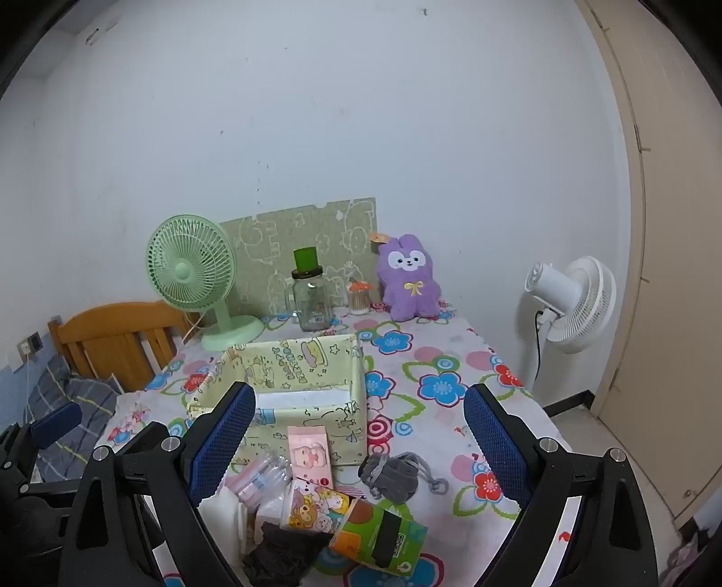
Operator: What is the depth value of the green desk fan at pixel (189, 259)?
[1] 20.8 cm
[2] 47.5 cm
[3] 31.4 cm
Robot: [2] 47.5 cm
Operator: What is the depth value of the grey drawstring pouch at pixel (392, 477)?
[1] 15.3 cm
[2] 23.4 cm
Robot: [2] 23.4 cm
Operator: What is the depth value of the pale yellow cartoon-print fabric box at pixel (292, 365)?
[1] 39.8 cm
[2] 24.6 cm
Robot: [1] 39.8 cm
